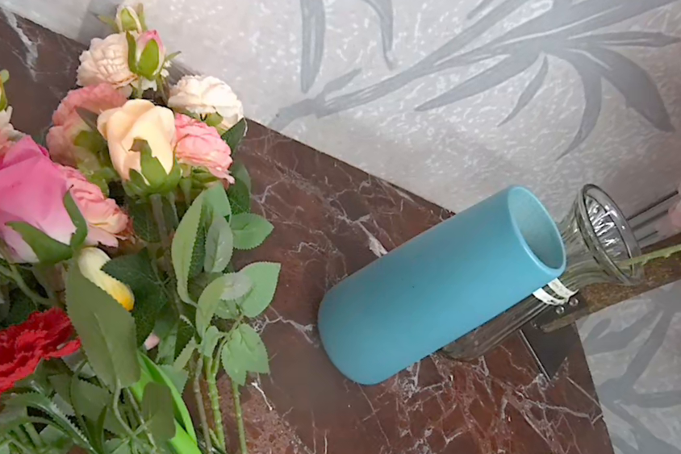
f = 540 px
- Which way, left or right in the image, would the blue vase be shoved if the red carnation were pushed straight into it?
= right
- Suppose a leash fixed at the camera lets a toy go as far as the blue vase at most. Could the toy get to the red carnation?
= yes
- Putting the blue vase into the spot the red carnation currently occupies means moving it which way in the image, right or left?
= left
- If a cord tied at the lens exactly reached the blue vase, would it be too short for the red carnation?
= no
